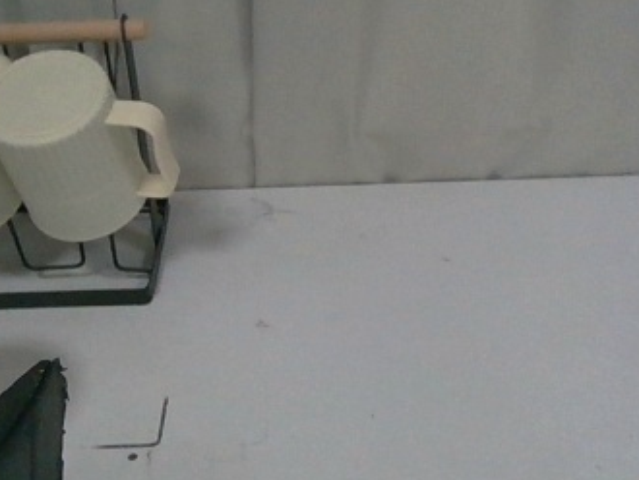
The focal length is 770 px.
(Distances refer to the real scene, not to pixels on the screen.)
Q: Based on this photo, what's the distance between the spot at (494, 62) and the spot at (33, 130)? Tell me briefly.
A: Somewhere around 34.3 centimeters.
Q: How far back from the lens is the spot at (33, 130)? Tell me briefly.
A: Depth: 41.1 centimeters.
Q: What's the camera depth reading for the spot at (119, 283)? Tell me briefly.
A: Maybe 53.6 centimeters.
